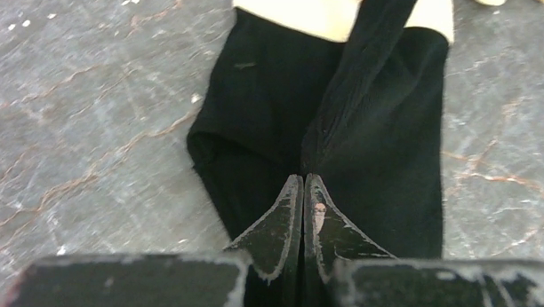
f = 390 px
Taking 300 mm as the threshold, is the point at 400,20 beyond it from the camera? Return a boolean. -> False
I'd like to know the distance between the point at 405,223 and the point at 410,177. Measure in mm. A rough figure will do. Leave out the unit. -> 28
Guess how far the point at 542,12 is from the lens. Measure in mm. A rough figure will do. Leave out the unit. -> 291
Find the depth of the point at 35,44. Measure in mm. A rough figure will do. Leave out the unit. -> 228
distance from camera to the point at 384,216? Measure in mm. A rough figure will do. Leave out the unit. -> 223
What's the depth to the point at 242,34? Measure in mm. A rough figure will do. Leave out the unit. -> 244
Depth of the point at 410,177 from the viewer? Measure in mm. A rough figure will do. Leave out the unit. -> 231
